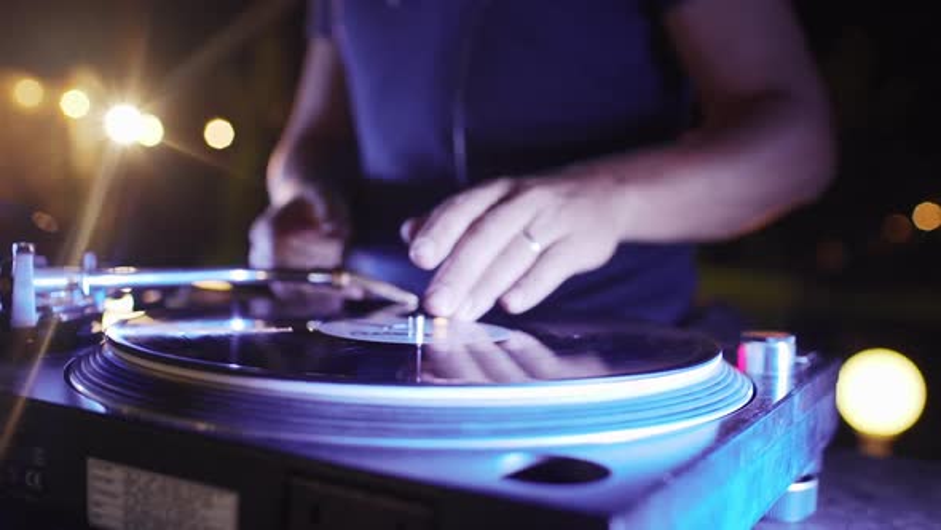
At its longest, the record label near <415, 331> measures roughly 107 mm.
The span of the vinyl record along its longest direction is 304 mm.
The distance separating the record label near <415, 331> and the vinyl record near <412, 380> is roughly 140 mm.
The record label near <415, 331> sits 680 mm from the camera.
The estimated depth of the vinyl record from the camera is 541 mm.
